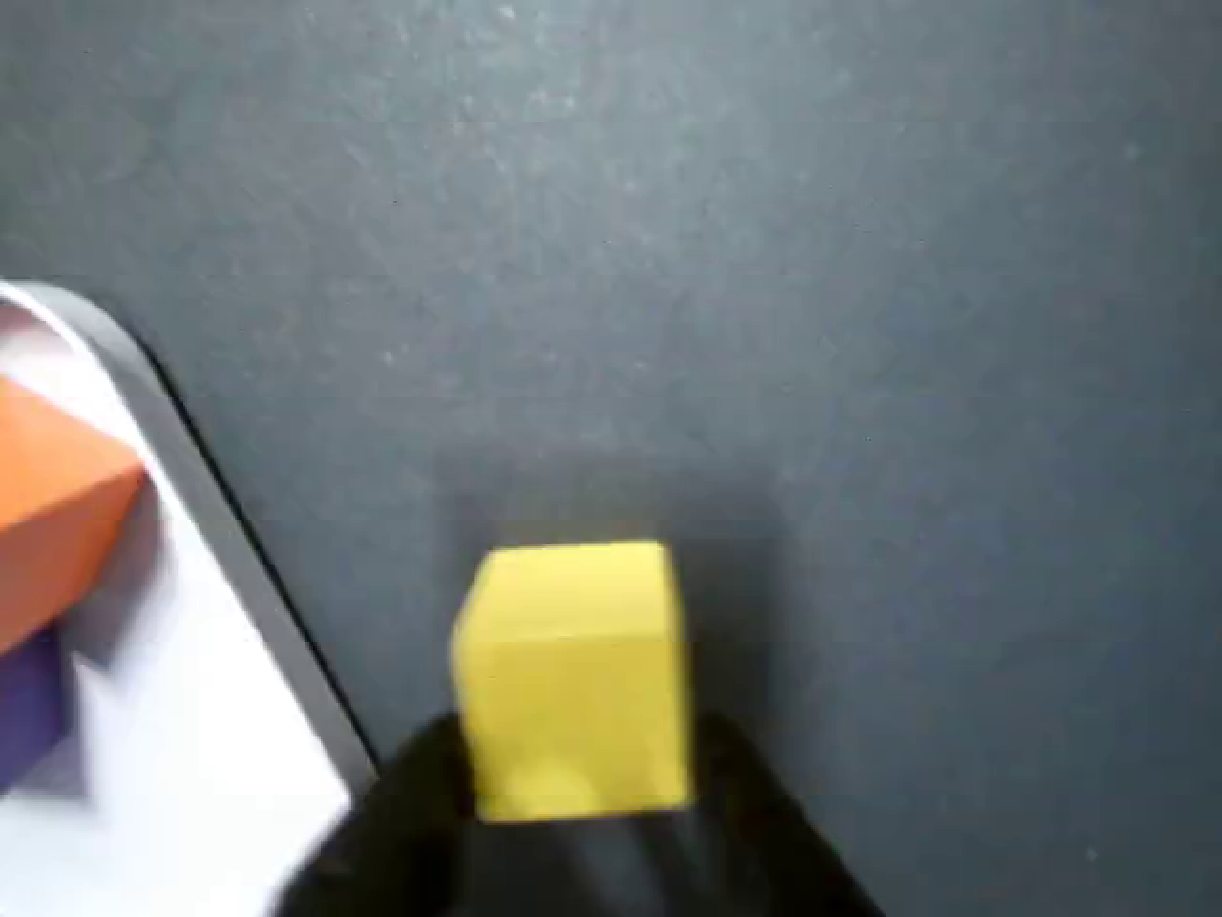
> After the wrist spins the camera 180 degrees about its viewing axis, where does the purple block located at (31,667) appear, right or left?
right
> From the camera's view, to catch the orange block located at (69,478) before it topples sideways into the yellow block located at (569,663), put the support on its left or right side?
right
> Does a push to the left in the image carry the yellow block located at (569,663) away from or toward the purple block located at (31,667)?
toward
